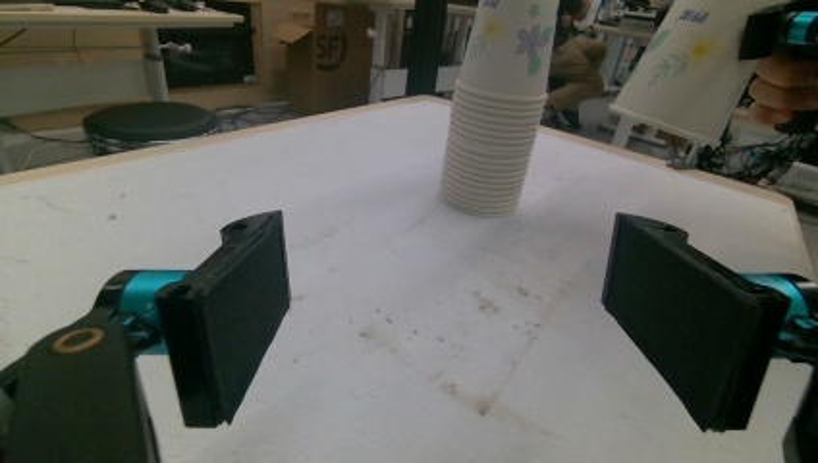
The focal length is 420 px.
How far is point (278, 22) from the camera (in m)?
2.659
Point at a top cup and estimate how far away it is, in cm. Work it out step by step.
Location: (506, 62)
Edge pixels: (470, 38), (550, 50)
Apparent size = √((550 - 470)² + (50 - 38)²) = 81 px
True size ≈ 5.8 cm
Depth = focal length × true size / apparent size = 420 × 5.8 / 81 = 30.1 cm
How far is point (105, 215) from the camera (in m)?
0.289
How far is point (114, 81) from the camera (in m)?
1.800
